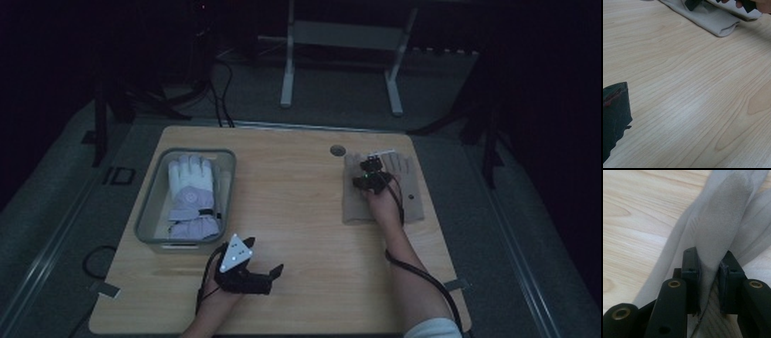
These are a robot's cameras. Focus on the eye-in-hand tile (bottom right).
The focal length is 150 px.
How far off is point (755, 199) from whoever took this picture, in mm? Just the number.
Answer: 112
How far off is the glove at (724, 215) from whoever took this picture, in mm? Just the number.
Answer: 92
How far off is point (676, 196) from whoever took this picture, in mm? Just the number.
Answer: 143
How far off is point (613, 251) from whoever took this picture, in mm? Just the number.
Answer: 130
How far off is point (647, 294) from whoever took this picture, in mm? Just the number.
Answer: 101
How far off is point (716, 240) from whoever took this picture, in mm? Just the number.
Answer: 92
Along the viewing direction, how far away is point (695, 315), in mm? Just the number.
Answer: 83
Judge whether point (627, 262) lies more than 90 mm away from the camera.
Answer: Yes.
